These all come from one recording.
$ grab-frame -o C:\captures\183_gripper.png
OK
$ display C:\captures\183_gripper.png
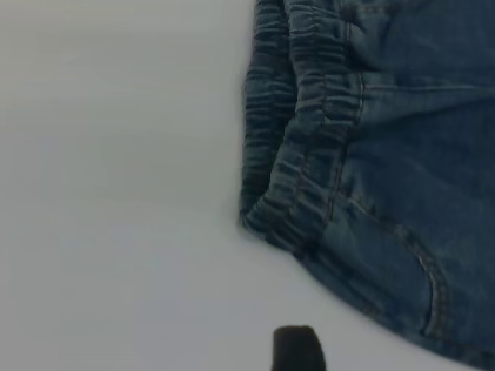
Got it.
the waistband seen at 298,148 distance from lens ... 17.1 in
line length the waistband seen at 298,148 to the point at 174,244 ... 3.7 in
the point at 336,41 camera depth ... 18.1 in
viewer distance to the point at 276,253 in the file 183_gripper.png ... 17.2 in
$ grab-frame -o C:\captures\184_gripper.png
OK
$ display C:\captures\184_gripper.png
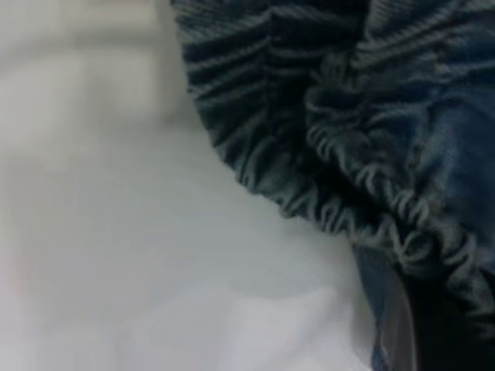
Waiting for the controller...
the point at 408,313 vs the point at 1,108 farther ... The point at 1,108
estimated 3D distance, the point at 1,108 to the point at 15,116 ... 0.2 in
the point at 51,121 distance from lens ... 5.8 in
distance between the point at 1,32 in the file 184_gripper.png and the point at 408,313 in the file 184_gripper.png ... 5.3 in
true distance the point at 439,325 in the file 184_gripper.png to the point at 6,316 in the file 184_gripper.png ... 5.4 in
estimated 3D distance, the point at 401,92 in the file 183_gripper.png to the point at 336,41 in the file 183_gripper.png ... 2.0 in
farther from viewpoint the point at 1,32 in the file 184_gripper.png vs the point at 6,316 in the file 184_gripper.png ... The point at 6,316 in the file 184_gripper.png
